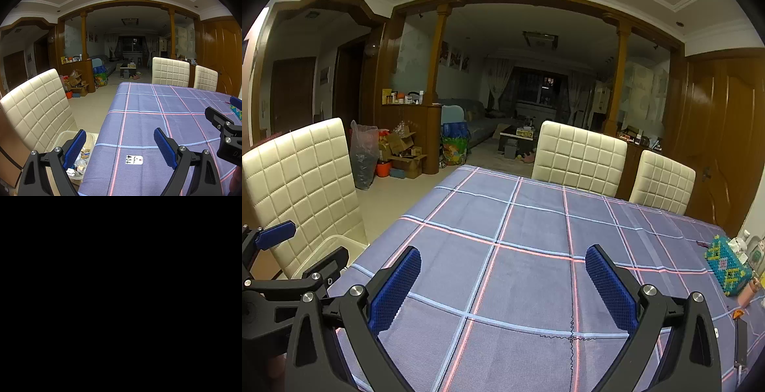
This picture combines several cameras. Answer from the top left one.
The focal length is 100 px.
The distance between the lens and the blue checked tablecloth at (151, 122) is 12.6 inches.
The distance between the lens and the small white paper tag at (134, 159) is 7.8 inches.
Measured from the camera, the farther of the point at (153, 97) and the point at (192, 59) is the point at (192, 59).
The Euclidean distance from the blue checked tablecloth at (151, 122) to the small white paper tag at (134, 159) measures 6.2 inches.
The point at (134, 139) has a depth from the camera of 10.1 inches.
